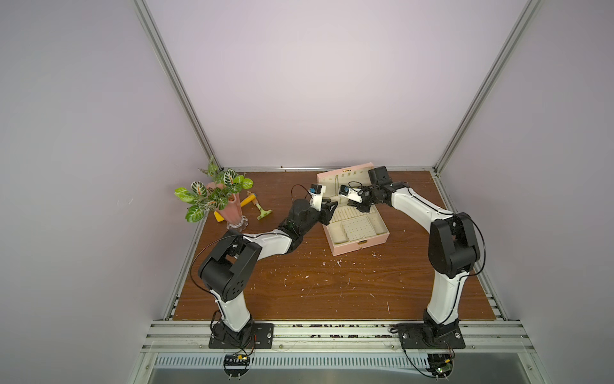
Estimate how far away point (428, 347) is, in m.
0.722
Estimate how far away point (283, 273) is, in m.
0.890
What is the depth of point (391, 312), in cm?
79.7
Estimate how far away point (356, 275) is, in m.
0.882
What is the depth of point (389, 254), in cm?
92.9
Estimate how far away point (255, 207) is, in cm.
107.8
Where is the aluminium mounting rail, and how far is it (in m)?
(371, 339), 0.754 m
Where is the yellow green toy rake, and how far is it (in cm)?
(263, 212), 106.6 cm
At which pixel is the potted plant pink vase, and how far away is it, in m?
(220, 193), 0.871 m
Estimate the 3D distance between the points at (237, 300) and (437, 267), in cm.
48.8
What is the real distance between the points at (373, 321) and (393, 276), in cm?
17.8
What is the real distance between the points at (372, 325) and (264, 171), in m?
0.861
